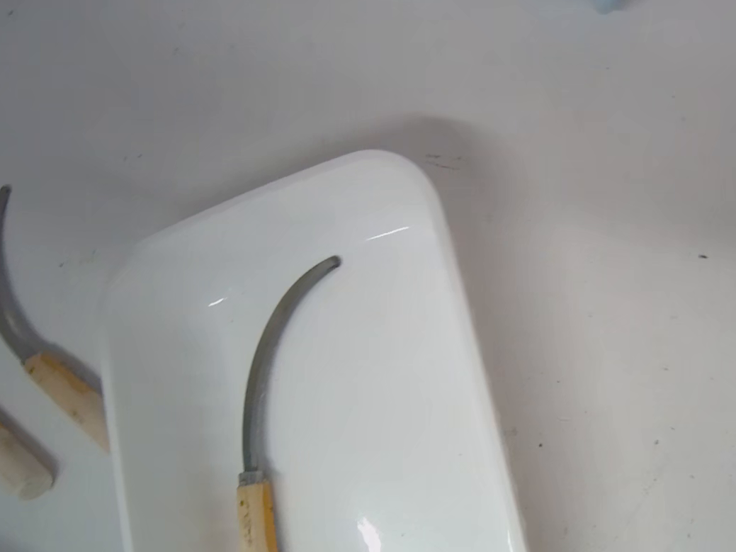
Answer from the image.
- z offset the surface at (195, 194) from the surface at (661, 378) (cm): 18.2
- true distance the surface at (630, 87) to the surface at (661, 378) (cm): 18.3
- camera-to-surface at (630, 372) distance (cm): 26.9
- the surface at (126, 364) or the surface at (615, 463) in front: surface at (615, 463)
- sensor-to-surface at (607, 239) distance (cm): 28.9
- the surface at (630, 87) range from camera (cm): 29.9
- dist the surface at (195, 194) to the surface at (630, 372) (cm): 36.3
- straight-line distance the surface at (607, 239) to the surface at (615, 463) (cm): 13.6
